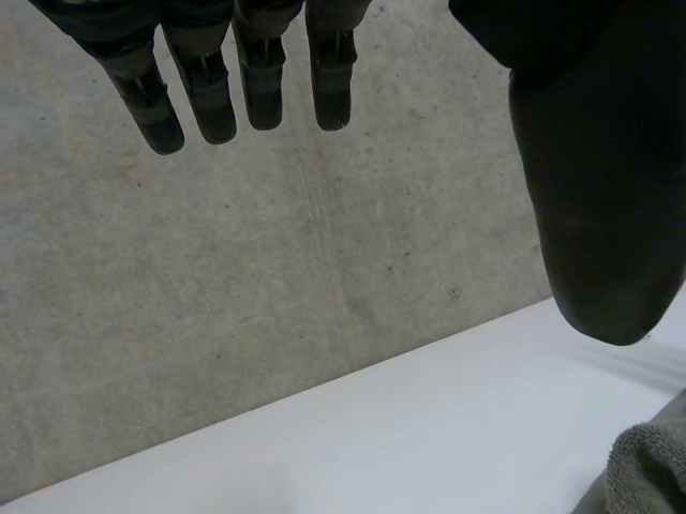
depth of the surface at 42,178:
556 mm
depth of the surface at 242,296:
651 mm
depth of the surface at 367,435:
533 mm
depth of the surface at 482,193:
775 mm
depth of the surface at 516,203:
801 mm
